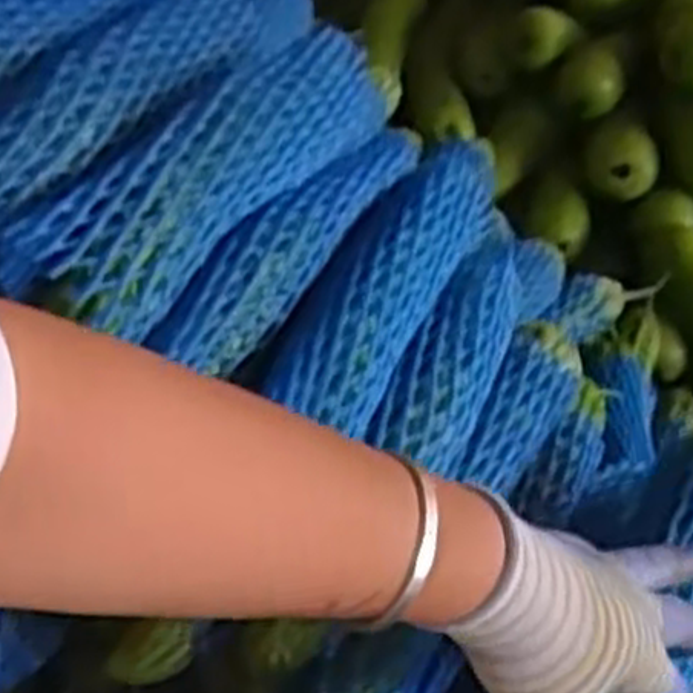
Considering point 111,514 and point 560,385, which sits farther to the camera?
point 560,385

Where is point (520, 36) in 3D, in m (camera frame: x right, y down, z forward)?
(0.161, -0.288, 1.198)

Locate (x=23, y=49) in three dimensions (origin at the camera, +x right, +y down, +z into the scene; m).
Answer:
(-0.141, -0.128, 0.532)

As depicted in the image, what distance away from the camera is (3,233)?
0.455 metres

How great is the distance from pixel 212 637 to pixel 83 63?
0.258m

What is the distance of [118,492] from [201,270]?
7.32 inches

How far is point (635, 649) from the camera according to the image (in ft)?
1.493

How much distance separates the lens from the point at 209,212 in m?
0.511

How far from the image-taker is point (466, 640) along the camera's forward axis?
42.0 cm

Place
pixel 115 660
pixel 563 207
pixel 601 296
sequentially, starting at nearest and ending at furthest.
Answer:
pixel 115 660, pixel 601 296, pixel 563 207

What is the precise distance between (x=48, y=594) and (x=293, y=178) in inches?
10.47

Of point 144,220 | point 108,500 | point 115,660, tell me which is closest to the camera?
point 108,500

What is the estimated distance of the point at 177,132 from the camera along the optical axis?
0.518 meters

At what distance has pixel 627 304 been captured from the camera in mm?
1040

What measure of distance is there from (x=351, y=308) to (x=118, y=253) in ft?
0.367

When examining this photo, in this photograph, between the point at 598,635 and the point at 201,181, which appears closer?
the point at 598,635

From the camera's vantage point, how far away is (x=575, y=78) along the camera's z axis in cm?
117.9

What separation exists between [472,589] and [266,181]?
0.221 metres

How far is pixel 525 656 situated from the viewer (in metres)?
0.426

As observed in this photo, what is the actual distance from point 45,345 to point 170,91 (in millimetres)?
260

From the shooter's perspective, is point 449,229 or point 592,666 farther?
point 449,229

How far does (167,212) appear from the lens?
491 millimetres

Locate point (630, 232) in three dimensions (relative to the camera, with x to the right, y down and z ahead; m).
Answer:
(0.257, -0.100, 1.139)
